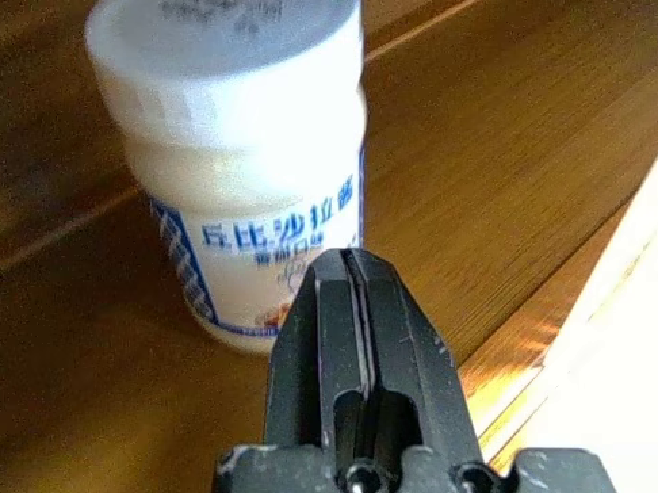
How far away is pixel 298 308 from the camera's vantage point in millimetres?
89

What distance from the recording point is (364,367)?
0.077 m

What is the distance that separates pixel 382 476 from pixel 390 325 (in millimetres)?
25

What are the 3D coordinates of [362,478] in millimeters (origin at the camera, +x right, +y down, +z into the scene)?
(4, 28, 64)

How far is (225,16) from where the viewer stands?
0.358 ft

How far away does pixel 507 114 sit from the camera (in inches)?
9.87

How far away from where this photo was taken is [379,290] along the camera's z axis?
0.296 ft

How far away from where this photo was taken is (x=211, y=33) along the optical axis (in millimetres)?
105

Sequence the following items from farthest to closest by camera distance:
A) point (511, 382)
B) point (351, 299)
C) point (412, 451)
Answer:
1. point (511, 382)
2. point (351, 299)
3. point (412, 451)

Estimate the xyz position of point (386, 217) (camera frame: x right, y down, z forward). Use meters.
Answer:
(0.022, -0.011, 0.209)

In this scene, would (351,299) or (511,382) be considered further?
(511,382)

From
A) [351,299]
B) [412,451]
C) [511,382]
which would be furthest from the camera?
[511,382]

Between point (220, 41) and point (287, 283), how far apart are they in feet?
0.204

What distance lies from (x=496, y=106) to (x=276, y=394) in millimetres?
219

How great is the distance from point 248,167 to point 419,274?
0.319 ft

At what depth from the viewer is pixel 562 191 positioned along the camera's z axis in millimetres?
214

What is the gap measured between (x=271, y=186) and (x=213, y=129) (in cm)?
1.9

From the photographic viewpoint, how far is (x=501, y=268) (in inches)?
7.41

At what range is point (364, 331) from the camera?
8.3 cm

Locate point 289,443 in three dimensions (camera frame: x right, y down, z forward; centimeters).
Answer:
(-0.5, 2.5, 6.8)

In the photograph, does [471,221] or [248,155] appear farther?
[471,221]

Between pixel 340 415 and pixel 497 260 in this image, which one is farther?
pixel 497 260
